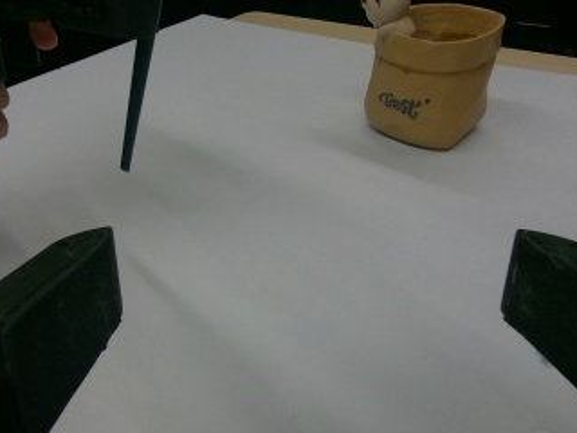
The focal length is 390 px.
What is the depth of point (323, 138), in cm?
31.0
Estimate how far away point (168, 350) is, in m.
0.188
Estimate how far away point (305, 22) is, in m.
0.593
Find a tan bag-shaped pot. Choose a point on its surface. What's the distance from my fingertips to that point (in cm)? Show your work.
Where the fingertips would meet: at (306, 238), depth ≈ 11.2 cm
Tan bag-shaped pot: at (433, 65), depth ≈ 23.8 cm
Ahead = object depth − fingertip depth = 23.8 − 11.2 = 12.6 cm
Right of the fingertips ≈ 8.8 cm
Down from the fingertips ≈ -9.8 cm
Total distance = √(ahead² + right² + down²) = √(12.6² + 8.8² + (-9.8)²) = 18.2 cm
